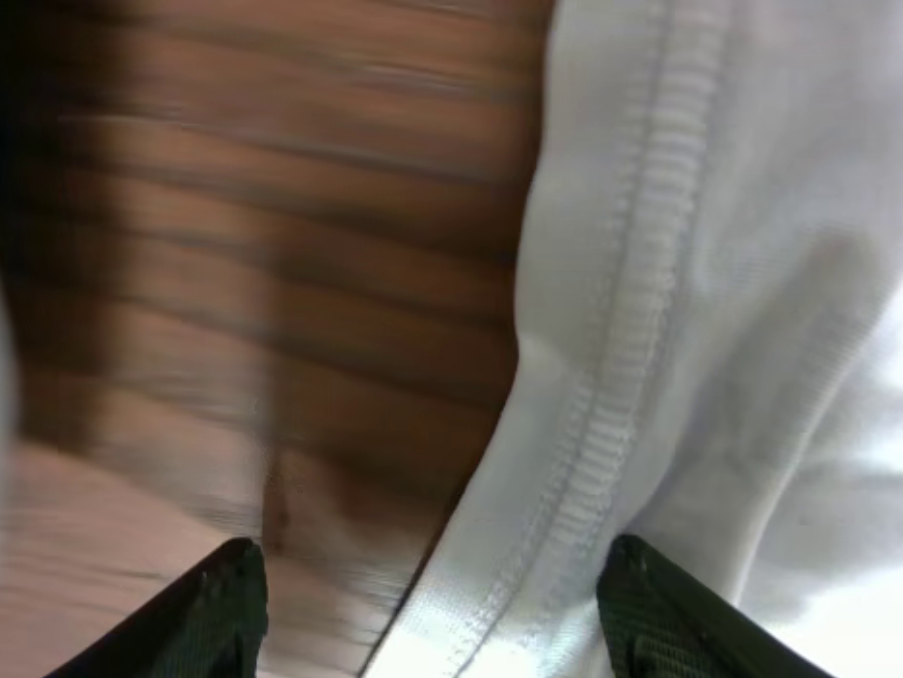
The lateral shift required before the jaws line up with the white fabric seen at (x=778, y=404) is 5.2 cm to the right.
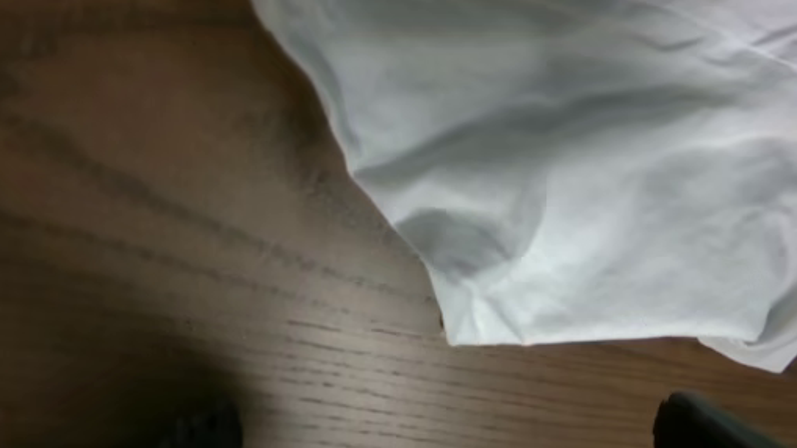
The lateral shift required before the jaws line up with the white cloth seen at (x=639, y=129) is 6.5 cm to the right.
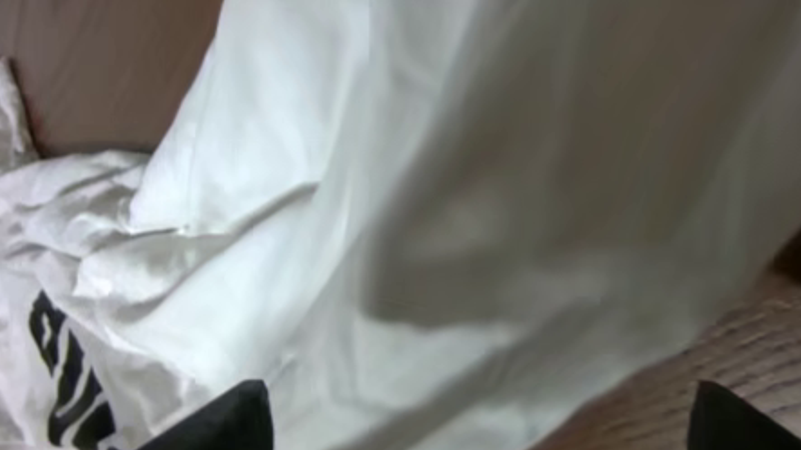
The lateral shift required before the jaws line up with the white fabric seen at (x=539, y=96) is 1.4 cm to the right.
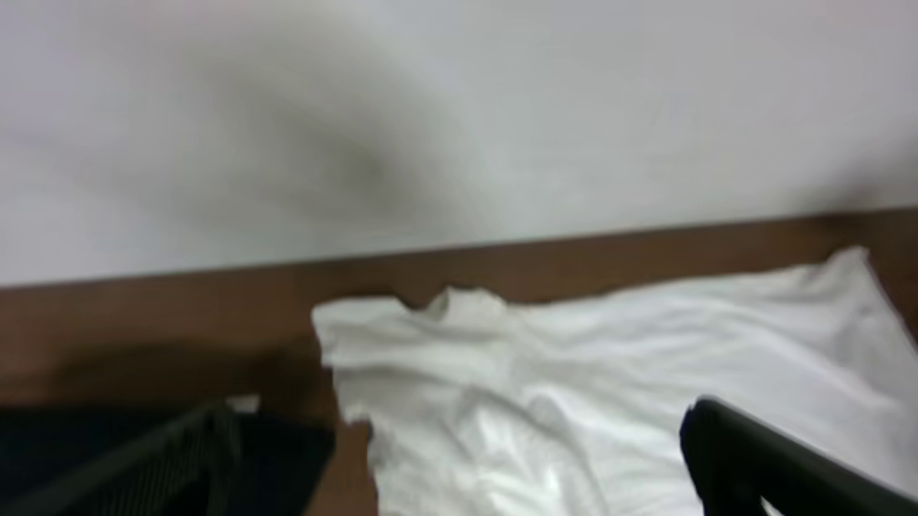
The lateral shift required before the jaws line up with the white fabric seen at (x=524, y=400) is 5.8 cm to the right.
